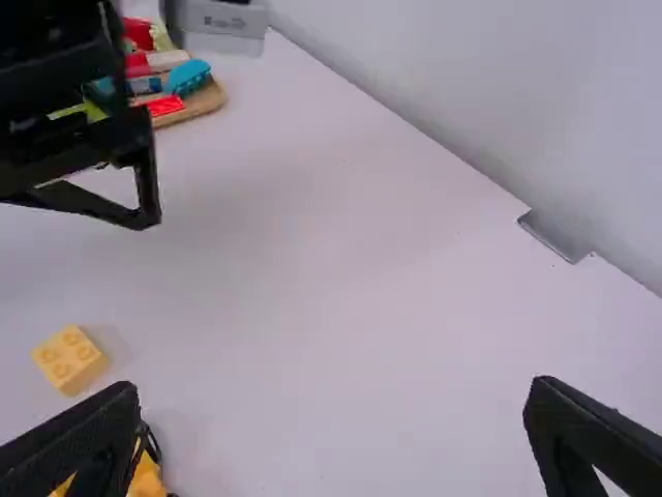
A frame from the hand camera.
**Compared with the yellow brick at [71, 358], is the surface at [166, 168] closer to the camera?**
no

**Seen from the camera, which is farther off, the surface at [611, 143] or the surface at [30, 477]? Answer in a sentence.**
Of the surface at [611, 143] and the surface at [30, 477], the one farther from the camera is the surface at [611, 143].

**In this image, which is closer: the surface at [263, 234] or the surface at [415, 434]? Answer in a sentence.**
Between the surface at [263, 234] and the surface at [415, 434], the one that comes first in depth is the surface at [415, 434].

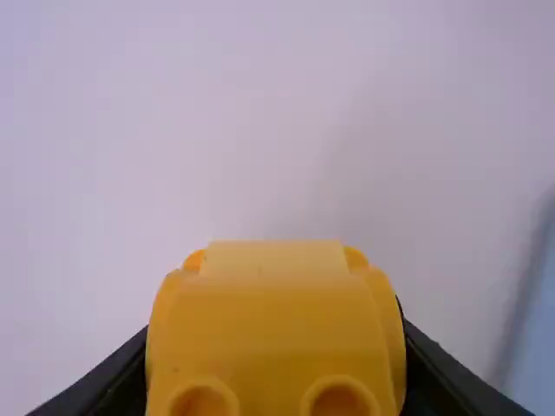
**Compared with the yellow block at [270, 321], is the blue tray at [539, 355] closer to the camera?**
no

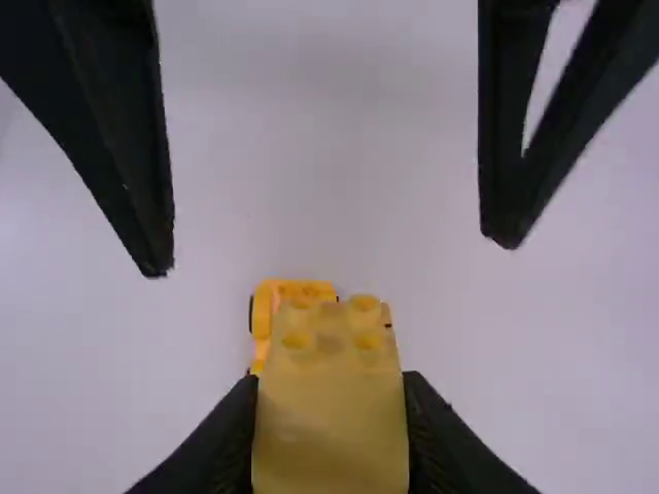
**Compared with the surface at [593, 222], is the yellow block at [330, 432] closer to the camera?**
yes

